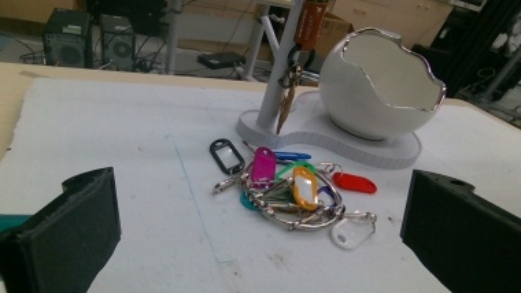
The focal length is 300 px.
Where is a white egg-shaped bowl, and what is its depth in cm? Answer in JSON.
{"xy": [374, 103], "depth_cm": 30.3}
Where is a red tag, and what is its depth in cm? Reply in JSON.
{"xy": [348, 181], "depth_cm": 29.3}
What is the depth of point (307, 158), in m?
0.308
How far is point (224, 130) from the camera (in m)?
0.324
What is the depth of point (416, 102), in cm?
35.8
